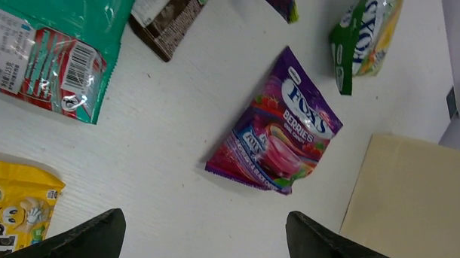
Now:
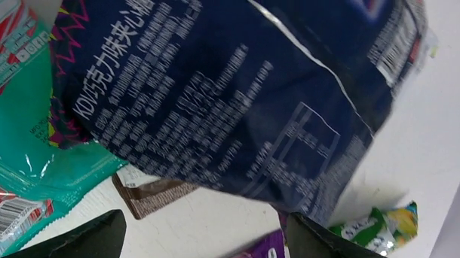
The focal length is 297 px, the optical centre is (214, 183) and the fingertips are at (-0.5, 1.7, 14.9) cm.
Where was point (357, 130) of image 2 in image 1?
out of view
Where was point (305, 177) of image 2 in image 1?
out of view
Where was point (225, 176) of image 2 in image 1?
out of view
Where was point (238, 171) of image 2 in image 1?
out of view
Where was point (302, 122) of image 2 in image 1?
out of view
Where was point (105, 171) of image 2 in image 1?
[125, 8]
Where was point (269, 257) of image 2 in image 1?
[291, 76]
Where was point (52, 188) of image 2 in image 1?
[97, 33]
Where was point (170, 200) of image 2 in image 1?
[183, 30]
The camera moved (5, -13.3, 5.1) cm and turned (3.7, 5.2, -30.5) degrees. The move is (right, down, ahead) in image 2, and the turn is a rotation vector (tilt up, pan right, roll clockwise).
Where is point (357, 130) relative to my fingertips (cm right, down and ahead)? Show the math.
Same point in image 1: out of view, so can't triangulate
Estimated depth ~ 16.0 cm
Right of the camera = (x - centre x) * depth / focal length = (357 - 214) * 16.0 / 297 = 7.7 cm
Down from the camera = (y - centre y) * depth / focal length = (130 - 183) * 16.0 / 297 = -2.9 cm
From the fingertips = (right, down, depth) - fingertips = (7.7, -2.9, 16.0) - (-0.5, 1.7, 14.9) = (8.2, -4.6, 1.1) cm
Between the fingers? no
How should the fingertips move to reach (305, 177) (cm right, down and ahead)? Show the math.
Same point in image 1: out of view, so can't triangulate
Estimated depth ~ 15.0 cm
Right of the camera = (x - centre x) * depth / focal length = (305 - 214) * 15.0 / 297 = 4.6 cm
Down from the camera = (y - centre y) * depth / focal length = (177 - 183) * 15.0 / 297 = -0.3 cm
From the fingertips = (right, down, depth) - fingertips = (4.6, -0.3, 15.0) - (-0.5, 1.7, 14.9) = (5.1, -2.0, 0.1) cm
Between the fingers? no
